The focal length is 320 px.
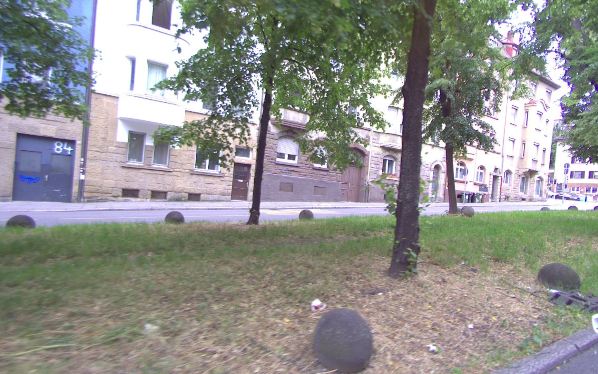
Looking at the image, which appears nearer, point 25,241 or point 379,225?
point 25,241

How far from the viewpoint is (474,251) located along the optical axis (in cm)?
564

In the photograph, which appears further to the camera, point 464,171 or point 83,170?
point 464,171

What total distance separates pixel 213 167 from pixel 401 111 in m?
15.2

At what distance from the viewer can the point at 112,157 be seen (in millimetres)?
15358

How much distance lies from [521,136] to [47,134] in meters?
40.5

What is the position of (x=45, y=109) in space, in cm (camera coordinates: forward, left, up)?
(605, 479, 142)

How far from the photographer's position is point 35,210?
37.2 feet

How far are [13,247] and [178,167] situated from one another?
1278 centimetres

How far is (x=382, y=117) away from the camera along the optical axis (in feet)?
27.9

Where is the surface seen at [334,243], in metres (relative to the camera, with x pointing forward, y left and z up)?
(5.85, -0.65, -1.01)

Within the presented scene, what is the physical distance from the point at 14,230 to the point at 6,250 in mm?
1290

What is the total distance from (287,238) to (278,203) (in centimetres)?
1076

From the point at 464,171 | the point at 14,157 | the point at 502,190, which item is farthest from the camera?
the point at 502,190

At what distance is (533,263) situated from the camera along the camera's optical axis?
515 centimetres

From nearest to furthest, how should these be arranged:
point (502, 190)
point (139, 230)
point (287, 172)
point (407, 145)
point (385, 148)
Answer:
point (407, 145)
point (139, 230)
point (287, 172)
point (385, 148)
point (502, 190)

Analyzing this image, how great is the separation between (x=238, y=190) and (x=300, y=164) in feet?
14.6

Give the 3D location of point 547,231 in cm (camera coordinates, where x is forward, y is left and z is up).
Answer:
(842, -662, -113)

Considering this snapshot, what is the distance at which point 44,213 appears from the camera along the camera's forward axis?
10405 mm

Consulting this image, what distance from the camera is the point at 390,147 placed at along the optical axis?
2465 centimetres

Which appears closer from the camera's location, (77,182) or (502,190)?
(77,182)

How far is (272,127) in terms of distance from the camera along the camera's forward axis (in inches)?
770

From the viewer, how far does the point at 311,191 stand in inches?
832
